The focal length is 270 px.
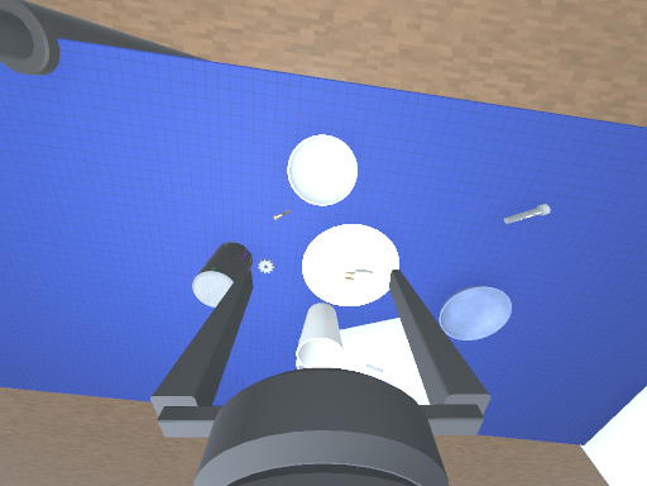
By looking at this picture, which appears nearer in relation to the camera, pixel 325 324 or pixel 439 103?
pixel 439 103

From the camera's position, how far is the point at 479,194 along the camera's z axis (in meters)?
0.476

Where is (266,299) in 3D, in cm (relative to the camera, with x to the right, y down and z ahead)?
(-12.4, 12.1, 59.3)

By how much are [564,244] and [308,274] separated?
0.487 meters

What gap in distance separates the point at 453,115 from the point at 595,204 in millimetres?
311

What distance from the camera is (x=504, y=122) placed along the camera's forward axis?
1.389 ft

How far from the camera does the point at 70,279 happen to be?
1.901 ft

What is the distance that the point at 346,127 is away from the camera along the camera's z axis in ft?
1.416

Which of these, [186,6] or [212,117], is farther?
[186,6]

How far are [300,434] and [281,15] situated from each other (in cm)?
140.3

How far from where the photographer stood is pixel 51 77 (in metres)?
0.409

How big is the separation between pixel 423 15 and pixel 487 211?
3.375 feet

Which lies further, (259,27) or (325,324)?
(259,27)

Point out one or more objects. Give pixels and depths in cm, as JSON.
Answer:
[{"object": "charger", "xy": [360, 276], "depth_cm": 53.6}, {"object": "plate", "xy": [345, 257], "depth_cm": 53.6}, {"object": "gear", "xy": [264, 265], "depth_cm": 54.5}, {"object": "cup", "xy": [320, 328], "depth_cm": 51.5}, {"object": "bolt", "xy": [527, 214], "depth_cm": 47.7}, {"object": "can", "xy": [221, 272], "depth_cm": 43.8}]

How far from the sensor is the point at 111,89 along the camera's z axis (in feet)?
1.359

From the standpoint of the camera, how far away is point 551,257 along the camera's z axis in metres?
0.531

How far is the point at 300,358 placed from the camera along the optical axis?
0.521m

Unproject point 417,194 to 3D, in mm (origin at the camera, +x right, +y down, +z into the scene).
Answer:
(164, -85, 479)
